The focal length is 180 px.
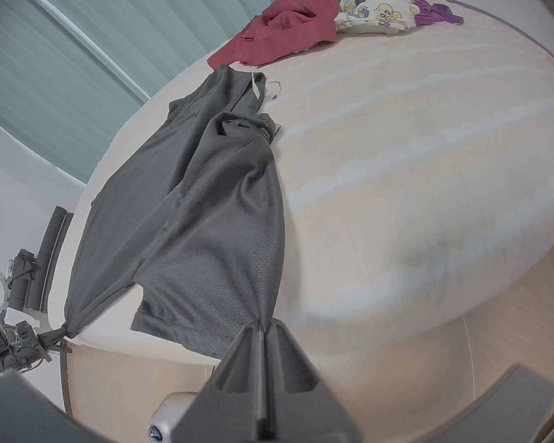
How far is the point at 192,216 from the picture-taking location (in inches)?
5.52

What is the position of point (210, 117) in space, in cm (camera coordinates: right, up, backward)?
(-9.3, 15.2, -23.3)

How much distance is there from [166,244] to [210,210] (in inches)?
2.03

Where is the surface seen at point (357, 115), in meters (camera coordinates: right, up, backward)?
(0.074, 0.095, -0.145)

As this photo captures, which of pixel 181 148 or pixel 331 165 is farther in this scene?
pixel 181 148

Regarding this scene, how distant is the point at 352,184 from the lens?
0.395 feet

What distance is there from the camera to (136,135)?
1.701 feet

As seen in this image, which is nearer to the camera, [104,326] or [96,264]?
[104,326]

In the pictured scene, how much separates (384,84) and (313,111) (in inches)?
3.33

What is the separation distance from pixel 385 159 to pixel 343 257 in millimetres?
76

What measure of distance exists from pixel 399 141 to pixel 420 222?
66 mm

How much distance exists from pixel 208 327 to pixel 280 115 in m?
0.212

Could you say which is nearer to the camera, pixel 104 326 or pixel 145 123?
pixel 104 326

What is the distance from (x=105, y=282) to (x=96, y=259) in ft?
0.337

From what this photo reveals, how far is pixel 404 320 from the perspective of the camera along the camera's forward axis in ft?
0.283

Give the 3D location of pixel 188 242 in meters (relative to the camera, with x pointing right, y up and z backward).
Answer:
(-0.072, -0.017, -0.137)

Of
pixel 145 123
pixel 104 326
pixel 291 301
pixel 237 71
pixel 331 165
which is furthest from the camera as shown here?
pixel 145 123

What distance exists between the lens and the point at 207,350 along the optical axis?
0.103 m

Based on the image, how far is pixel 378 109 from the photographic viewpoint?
5.48 inches

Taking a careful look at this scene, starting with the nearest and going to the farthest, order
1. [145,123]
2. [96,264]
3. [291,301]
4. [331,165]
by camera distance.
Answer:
1. [291,301]
2. [331,165]
3. [96,264]
4. [145,123]

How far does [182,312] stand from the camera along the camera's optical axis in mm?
117

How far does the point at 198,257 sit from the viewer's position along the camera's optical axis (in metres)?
0.129

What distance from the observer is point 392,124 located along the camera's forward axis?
127 mm
